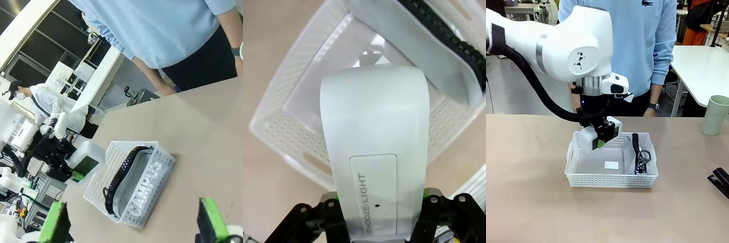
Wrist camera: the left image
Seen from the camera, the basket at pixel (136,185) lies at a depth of 58.6 cm.
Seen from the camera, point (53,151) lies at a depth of 60.3 cm.
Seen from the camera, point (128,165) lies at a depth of 58.6 cm.
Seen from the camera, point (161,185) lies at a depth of 58.0 cm.
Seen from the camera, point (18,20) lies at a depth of 479.4 cm.
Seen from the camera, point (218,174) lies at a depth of 45.8 cm.
